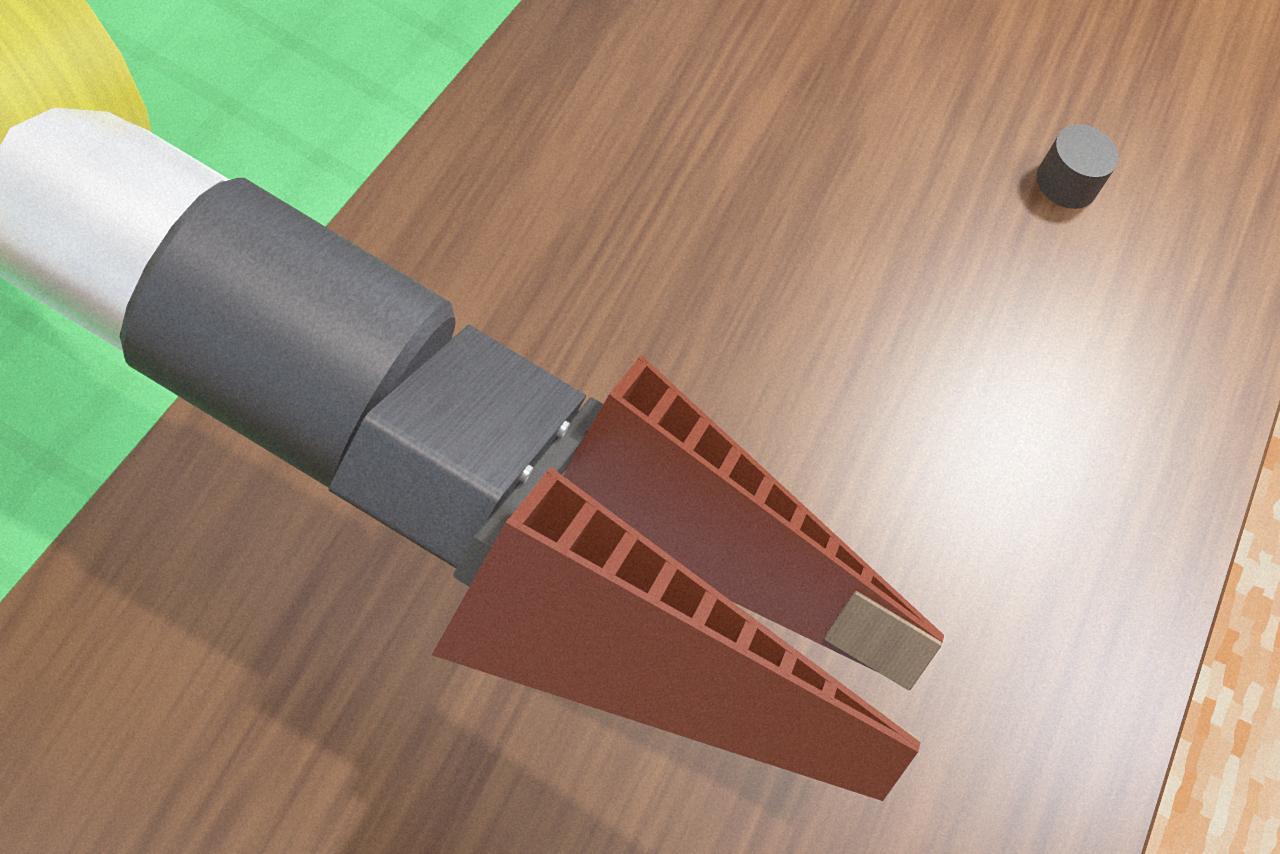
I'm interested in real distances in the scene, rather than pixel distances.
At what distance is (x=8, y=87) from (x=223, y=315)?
81 millimetres

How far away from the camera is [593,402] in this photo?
0.549 meters

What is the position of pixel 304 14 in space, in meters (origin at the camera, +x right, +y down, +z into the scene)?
(-0.139, -0.171, 0.794)

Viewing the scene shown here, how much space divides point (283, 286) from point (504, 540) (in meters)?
0.094

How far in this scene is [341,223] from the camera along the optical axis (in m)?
0.748

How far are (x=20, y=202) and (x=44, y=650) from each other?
20.6 cm

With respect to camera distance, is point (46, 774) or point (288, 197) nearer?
point (46, 774)

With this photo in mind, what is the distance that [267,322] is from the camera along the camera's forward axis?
1.574 feet

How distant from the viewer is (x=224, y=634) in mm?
655

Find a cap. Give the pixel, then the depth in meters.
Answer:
(1077, 166), 0.806 meters

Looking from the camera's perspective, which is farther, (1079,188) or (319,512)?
(1079,188)

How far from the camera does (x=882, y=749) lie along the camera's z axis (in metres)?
0.468

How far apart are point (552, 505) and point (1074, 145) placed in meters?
0.421

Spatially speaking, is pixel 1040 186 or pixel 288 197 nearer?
pixel 288 197

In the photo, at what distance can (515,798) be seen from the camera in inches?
25.43

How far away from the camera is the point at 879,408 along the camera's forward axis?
754 mm

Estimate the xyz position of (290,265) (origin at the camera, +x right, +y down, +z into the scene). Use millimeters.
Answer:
(-88, -41, 485)

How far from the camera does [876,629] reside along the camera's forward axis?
0.525 m
